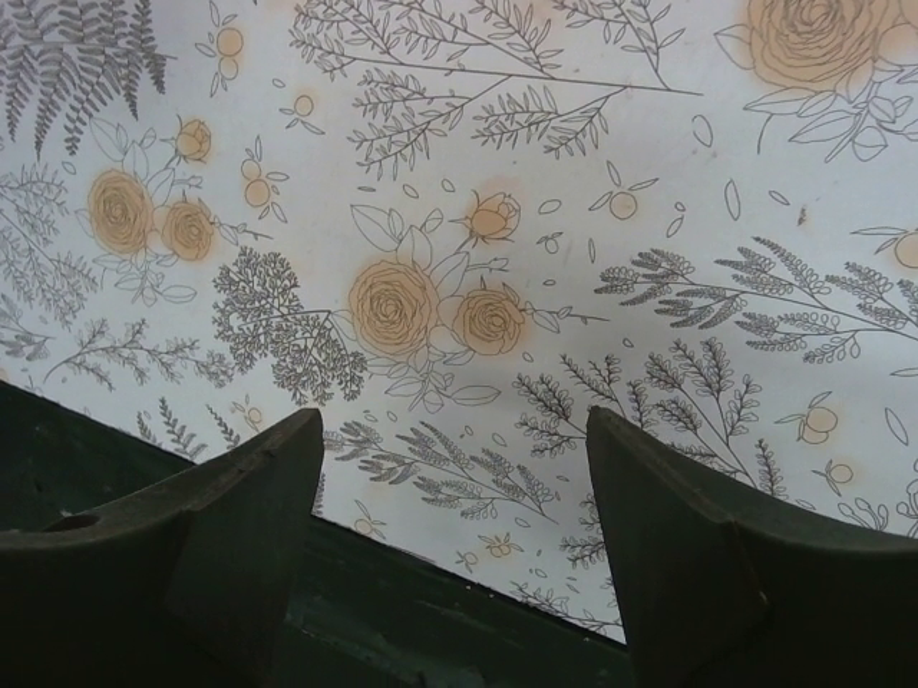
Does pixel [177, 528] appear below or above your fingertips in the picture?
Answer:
below
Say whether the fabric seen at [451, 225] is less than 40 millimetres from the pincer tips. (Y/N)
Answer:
N
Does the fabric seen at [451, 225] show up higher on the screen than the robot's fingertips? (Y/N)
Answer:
Y
